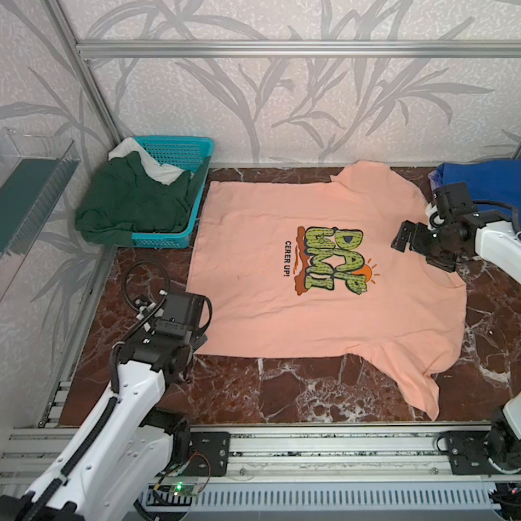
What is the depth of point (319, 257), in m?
1.034
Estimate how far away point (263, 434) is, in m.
0.780
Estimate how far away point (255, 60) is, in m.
1.018
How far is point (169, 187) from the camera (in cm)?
115.9
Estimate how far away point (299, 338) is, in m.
0.899
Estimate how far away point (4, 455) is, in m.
0.761
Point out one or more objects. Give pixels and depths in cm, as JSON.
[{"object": "dark green t-shirt", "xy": [118, 200], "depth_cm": 105.8}, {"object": "white t-shirt", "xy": [166, 173], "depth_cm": 121.0}]
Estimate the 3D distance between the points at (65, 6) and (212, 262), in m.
0.670
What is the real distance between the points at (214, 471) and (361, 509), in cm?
26.7
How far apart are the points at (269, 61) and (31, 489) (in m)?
0.911
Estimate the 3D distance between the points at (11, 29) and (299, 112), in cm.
66.9
